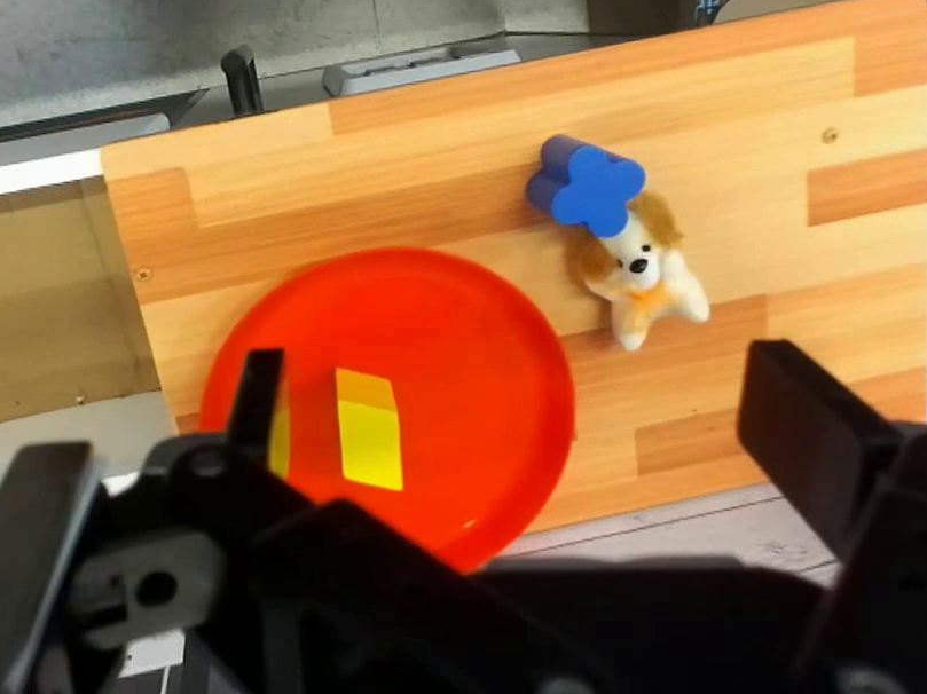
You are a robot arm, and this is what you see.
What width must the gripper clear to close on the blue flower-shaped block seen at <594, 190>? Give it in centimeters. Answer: approximately 4.3cm
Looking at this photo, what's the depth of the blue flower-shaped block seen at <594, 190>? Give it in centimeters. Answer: approximately 36.0cm
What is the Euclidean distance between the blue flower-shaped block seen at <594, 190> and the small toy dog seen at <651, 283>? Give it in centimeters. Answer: approximately 5.0cm
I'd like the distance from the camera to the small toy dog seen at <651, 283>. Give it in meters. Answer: approximately 0.371m
